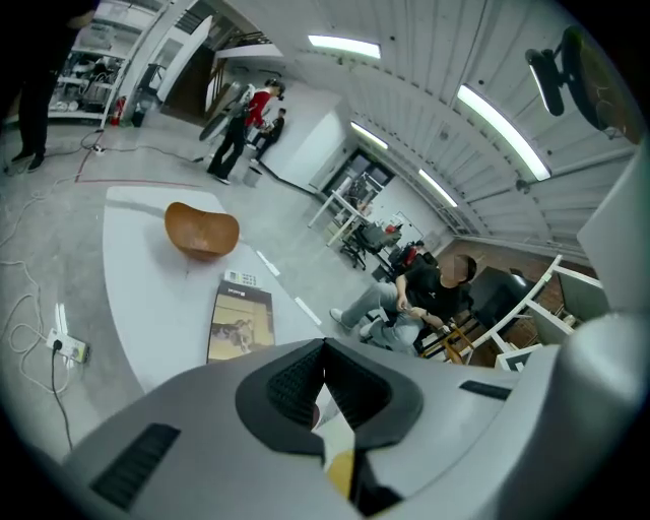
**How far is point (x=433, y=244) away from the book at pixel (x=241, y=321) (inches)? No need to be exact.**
Looks like 200 in.

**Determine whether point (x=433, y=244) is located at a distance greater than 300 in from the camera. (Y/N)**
N.

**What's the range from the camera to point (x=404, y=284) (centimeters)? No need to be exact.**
Approximately 122 cm.

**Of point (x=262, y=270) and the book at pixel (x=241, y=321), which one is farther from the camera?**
It's point (x=262, y=270).

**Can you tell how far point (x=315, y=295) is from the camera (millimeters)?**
Around 1455 mm.

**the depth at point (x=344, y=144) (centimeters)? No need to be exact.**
The camera is 410 cm from point (x=344, y=144).

